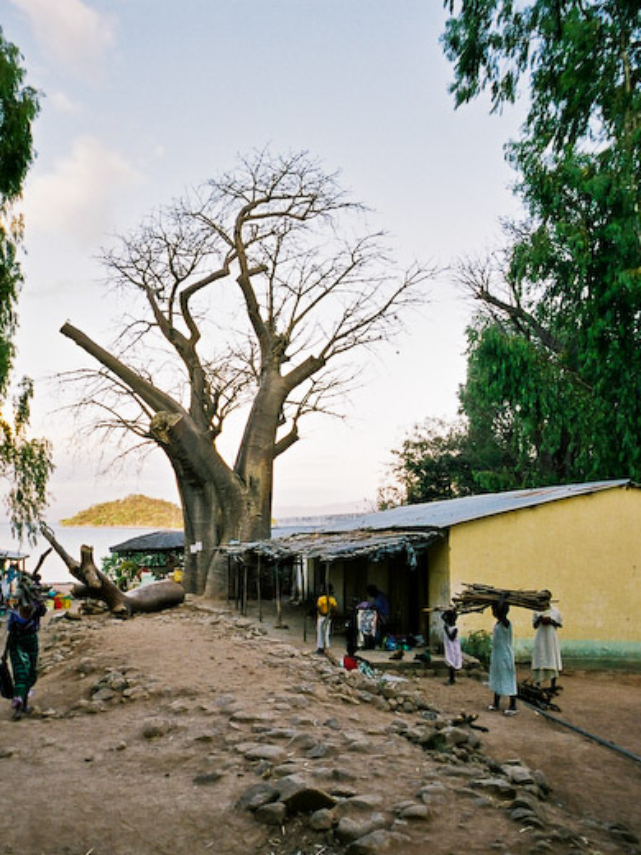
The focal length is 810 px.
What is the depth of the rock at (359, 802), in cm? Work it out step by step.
Endpoints: (337, 805), (382, 803)
Physical size ≈ 33.7 cm
Apparent size = √((382 - 337)² + (805 - 803)²) = 45 px
Distance = focal length · physical size / apparent size = 810 · 33.7 / 45 = 606.6 cm
